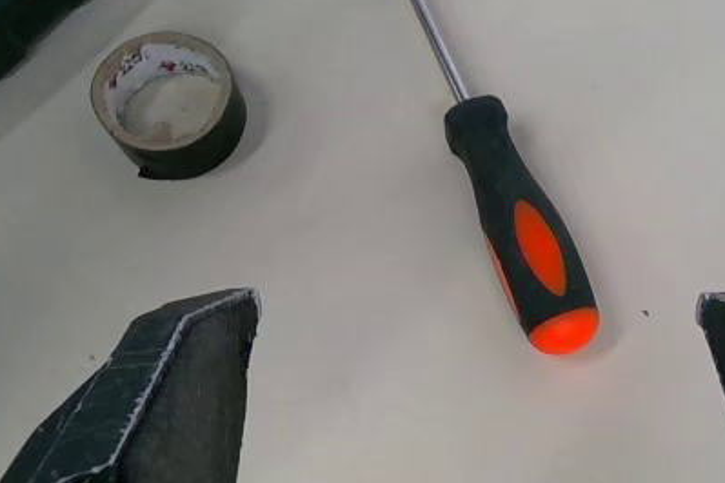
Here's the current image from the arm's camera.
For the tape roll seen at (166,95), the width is 5 cm.
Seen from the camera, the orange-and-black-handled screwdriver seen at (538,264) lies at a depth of 23 cm.
